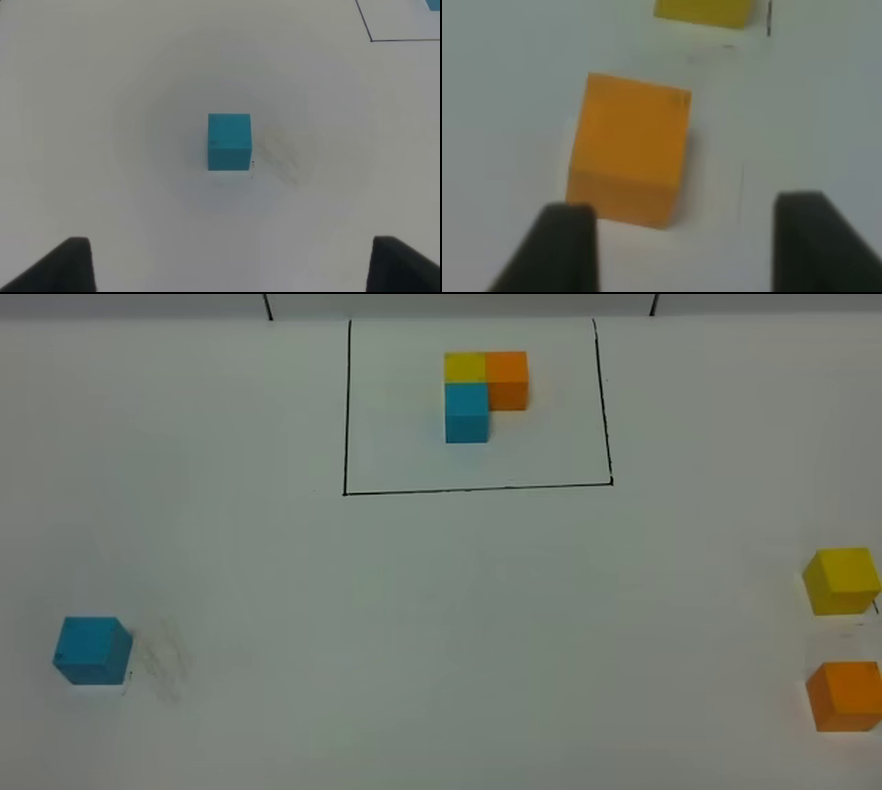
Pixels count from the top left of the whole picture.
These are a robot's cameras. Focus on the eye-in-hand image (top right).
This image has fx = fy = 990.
Q1. Before I do anything, I need to know how wide the orange cube at (632,150) is. Roughly is fine. Tell me briefly.
A1. 4 cm, roughly.

